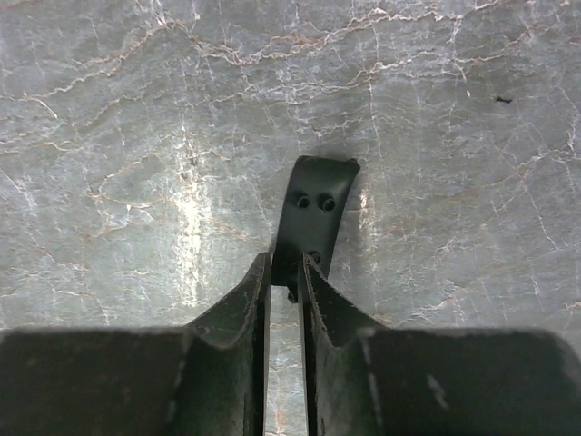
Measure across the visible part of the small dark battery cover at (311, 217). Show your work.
True span: about 5.8 cm
Opposite edges: (289, 290), (329, 159)
Span in the image = sqrt((329 - 289)^2 + (290 - 159)^2) = 137 px
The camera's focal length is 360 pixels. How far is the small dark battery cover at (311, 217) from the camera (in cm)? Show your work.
Depth = focal length * true span / span in the image = 360 * 5.8 / 137 = 15.2 cm
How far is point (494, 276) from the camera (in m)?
0.152
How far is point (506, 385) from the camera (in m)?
0.031
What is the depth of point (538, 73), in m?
0.134
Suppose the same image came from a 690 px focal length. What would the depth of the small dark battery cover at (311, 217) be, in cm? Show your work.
Depth = focal length * true span / span in the image = 690 * 5.8 / 137 = 29.2 cm
